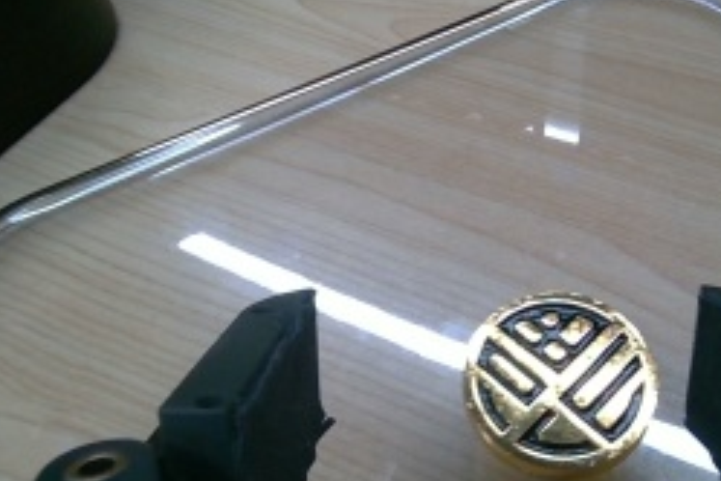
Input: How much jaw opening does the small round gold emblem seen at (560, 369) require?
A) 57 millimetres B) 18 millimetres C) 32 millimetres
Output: C) 32 millimetres
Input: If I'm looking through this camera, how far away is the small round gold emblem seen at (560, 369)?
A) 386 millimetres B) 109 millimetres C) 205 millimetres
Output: B) 109 millimetres
